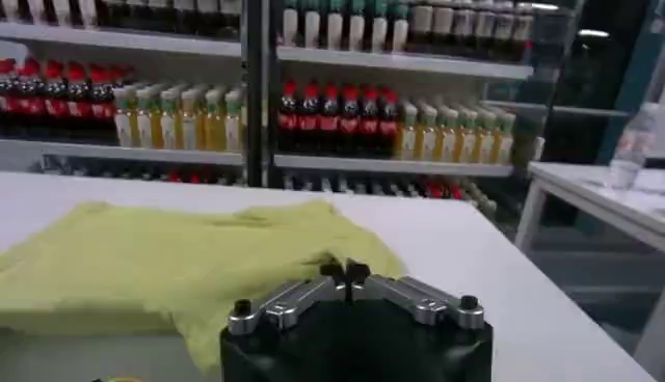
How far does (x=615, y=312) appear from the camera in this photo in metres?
1.34

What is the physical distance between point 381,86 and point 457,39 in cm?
33.9

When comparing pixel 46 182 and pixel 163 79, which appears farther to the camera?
pixel 163 79

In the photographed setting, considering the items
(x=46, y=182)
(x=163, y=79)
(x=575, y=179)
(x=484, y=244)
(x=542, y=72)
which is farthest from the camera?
(x=163, y=79)

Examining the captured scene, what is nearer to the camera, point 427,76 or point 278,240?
point 278,240

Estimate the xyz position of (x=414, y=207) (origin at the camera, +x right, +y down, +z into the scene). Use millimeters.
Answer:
(155, 19, 692)

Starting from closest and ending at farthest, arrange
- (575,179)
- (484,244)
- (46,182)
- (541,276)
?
(541,276) → (484,244) → (46,182) → (575,179)

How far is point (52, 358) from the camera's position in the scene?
29.4 cm

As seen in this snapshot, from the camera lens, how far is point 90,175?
1290 millimetres

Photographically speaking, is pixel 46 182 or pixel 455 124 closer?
pixel 46 182

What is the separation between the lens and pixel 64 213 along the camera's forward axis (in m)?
0.53

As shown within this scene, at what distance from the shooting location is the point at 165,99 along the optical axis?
113.4cm

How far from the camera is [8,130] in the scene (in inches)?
44.47

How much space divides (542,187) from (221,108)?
42.79 inches

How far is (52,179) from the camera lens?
2.199ft

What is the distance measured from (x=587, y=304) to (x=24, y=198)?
1776 millimetres

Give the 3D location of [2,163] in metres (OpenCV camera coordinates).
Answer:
(-1.294, -0.133, 1.320)

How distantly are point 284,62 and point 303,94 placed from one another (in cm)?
14.4

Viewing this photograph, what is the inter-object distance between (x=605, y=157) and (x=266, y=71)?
2125mm

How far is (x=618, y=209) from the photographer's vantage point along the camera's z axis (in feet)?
2.65

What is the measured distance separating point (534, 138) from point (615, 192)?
0.34 m

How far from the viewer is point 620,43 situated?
1.92m

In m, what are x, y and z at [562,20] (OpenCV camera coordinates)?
(0.711, -0.558, 1.070)
